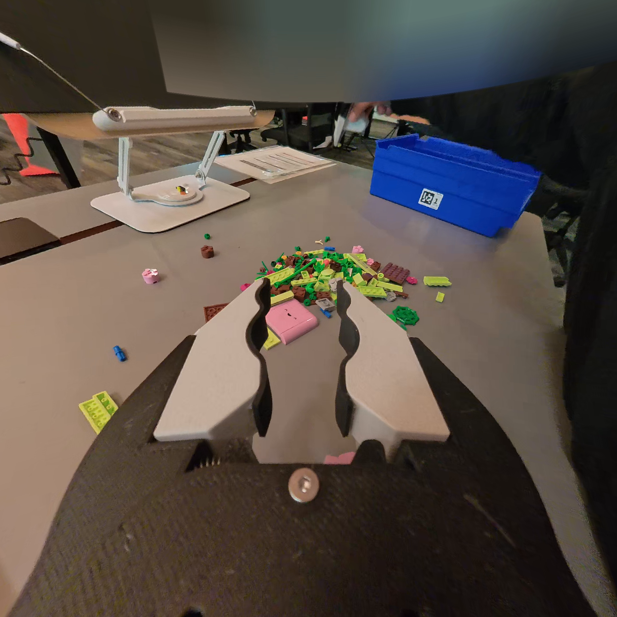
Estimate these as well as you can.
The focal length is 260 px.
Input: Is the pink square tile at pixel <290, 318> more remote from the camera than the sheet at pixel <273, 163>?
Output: No
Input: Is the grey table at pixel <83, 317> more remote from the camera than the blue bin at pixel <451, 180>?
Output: No
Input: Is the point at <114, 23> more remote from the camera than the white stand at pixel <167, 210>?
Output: No
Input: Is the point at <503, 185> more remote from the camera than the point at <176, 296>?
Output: Yes
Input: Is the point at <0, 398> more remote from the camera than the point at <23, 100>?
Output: No
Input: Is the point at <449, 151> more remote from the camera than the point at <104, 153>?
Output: No
